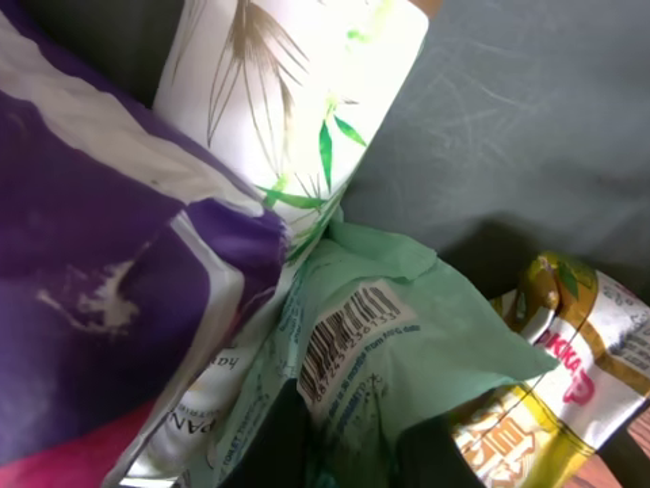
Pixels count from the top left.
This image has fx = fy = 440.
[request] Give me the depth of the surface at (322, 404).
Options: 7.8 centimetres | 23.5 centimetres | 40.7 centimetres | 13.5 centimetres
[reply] 7.8 centimetres
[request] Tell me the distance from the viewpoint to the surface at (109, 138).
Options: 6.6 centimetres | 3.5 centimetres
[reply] 6.6 centimetres
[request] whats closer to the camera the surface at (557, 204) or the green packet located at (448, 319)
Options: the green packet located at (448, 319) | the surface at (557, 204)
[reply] the green packet located at (448, 319)
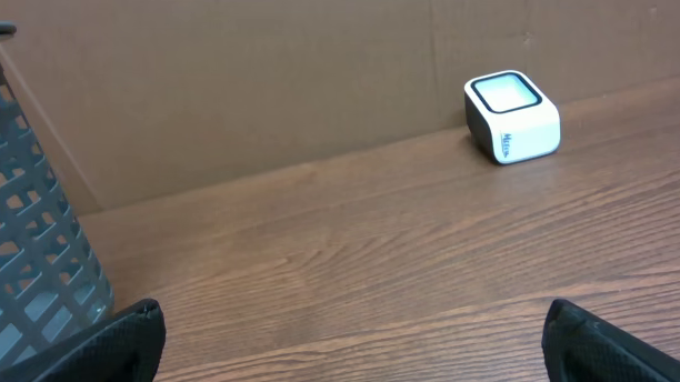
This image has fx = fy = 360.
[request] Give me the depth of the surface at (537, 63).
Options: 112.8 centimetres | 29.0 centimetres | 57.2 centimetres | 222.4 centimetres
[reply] 57.2 centimetres
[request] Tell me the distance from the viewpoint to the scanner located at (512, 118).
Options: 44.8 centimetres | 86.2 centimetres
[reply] 44.8 centimetres
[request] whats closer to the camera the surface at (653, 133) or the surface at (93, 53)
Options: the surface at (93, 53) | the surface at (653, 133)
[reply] the surface at (653, 133)
